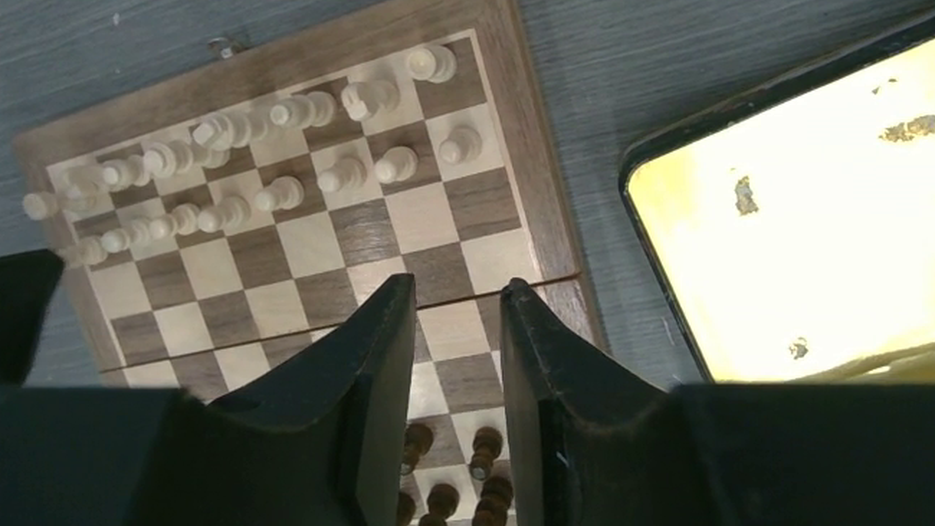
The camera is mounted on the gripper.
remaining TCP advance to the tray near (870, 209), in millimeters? 97 mm
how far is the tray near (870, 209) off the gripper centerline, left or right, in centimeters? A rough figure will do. Right by 18 cm
